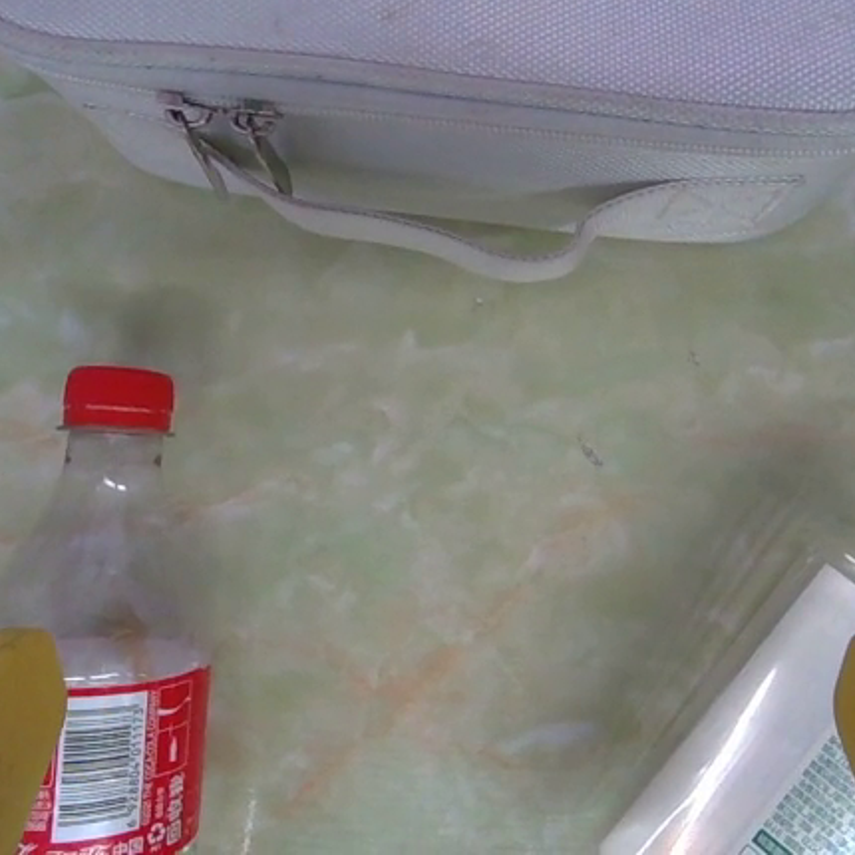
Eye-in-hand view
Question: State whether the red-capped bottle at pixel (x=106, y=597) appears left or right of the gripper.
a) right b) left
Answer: b

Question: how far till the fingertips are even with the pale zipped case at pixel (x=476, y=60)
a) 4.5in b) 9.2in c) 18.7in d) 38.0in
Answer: a

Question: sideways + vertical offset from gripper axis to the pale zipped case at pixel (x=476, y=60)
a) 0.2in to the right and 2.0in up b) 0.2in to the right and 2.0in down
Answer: a

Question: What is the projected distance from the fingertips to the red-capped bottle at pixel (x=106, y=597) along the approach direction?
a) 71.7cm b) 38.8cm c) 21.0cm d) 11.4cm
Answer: d

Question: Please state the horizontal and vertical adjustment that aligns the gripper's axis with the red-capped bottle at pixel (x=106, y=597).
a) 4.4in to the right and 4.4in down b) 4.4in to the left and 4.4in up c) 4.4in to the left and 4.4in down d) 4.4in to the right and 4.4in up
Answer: c

